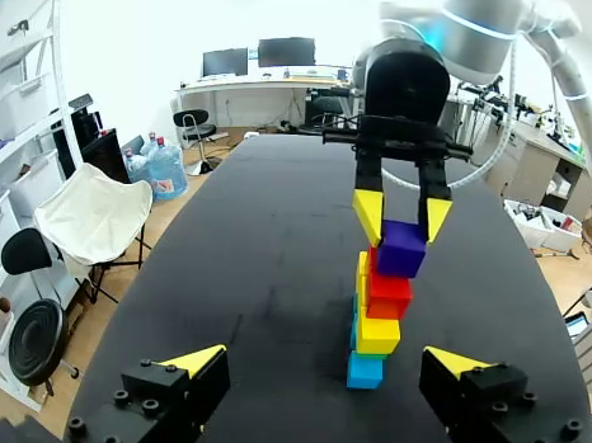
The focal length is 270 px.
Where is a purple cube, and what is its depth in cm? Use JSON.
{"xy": [403, 248], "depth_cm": 17.8}
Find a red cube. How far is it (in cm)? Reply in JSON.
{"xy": [389, 297], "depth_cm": 19.1}
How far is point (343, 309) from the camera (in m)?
0.321
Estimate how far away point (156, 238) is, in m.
1.529
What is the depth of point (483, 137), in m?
2.000
